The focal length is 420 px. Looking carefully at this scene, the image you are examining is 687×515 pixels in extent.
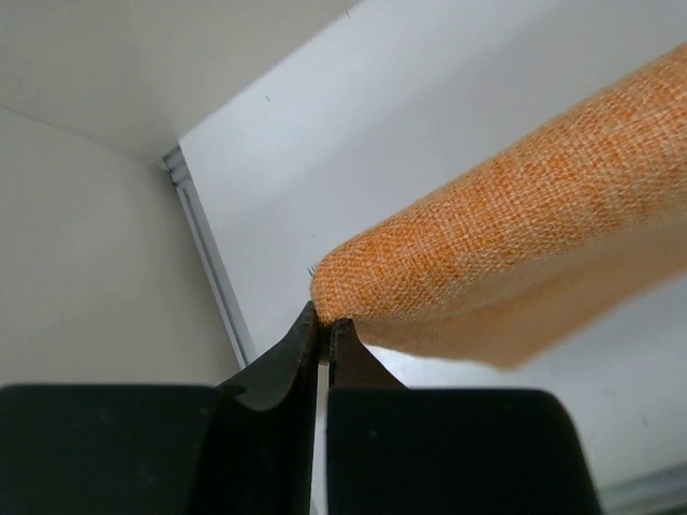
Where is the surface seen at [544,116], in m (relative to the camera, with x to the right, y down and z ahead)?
(0.241, -0.174, 0.502)

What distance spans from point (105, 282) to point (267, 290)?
0.211 meters

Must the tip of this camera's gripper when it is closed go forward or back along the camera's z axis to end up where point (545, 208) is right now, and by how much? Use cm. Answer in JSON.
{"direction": "back", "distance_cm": 2.6}

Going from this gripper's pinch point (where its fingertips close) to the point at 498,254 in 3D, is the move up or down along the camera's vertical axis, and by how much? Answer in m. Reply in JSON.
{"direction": "up", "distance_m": 0.019}

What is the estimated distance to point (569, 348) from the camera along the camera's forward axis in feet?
1.536

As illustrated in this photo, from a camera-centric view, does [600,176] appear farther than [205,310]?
No

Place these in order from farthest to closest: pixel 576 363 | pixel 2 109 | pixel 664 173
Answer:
1. pixel 2 109
2. pixel 576 363
3. pixel 664 173

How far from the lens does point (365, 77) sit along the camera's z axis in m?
0.598

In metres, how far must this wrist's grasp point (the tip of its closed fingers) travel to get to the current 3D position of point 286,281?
0.469

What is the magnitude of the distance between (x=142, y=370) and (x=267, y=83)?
0.459 meters

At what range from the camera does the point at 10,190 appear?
475 mm

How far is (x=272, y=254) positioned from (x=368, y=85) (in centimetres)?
28.0

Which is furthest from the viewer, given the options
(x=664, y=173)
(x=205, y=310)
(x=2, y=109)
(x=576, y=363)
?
(x=205, y=310)

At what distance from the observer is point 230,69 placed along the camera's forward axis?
24.53 inches

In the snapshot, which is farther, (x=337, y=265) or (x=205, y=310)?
(x=205, y=310)

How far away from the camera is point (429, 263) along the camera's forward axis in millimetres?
132

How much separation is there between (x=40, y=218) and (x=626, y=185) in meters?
0.577

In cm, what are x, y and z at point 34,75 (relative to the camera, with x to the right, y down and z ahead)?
(-37.3, -22.4, 50.3)

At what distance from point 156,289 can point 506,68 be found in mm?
556

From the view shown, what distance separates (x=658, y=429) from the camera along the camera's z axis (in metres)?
0.430

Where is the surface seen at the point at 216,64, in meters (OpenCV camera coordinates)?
(-0.184, -0.284, 0.605)

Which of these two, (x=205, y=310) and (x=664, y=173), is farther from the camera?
(x=205, y=310)

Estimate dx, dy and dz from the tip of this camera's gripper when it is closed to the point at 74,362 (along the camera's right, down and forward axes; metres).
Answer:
(-0.279, 0.090, 0.294)

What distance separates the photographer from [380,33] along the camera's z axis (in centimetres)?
59.6

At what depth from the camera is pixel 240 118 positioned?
67.4 cm

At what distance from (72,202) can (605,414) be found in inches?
27.12

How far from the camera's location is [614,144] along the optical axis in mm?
118
